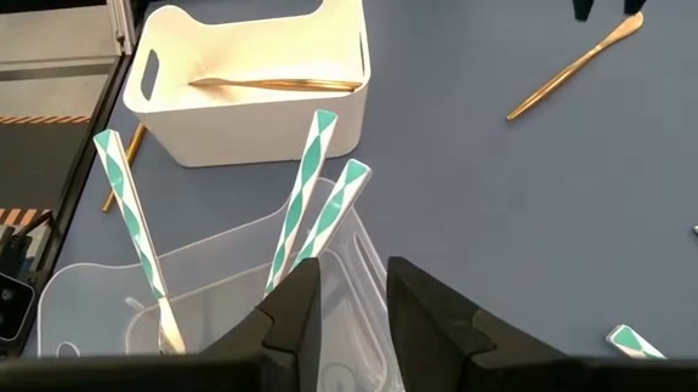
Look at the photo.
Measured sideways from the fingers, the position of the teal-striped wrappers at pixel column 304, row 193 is 15 mm left.
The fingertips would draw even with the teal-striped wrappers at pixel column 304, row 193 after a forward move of 135 mm.
